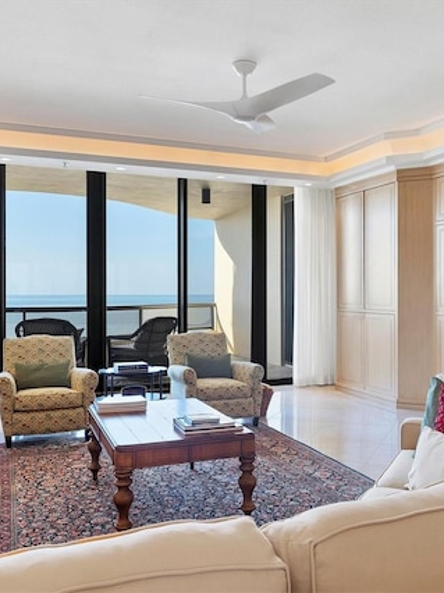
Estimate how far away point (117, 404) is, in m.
3.82
